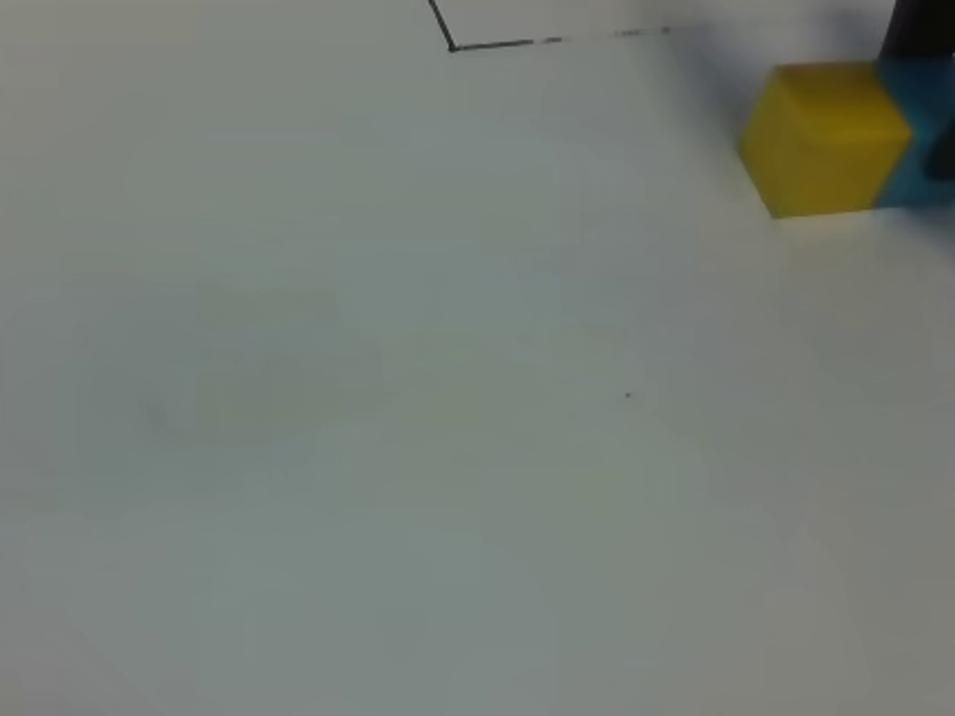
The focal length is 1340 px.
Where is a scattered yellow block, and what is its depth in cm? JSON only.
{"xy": [825, 135], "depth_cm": 46.0}
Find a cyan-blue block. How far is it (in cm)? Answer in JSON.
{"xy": [936, 113], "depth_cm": 46.9}
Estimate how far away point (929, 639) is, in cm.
39.1
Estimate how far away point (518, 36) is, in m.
0.530
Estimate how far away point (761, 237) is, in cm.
47.8
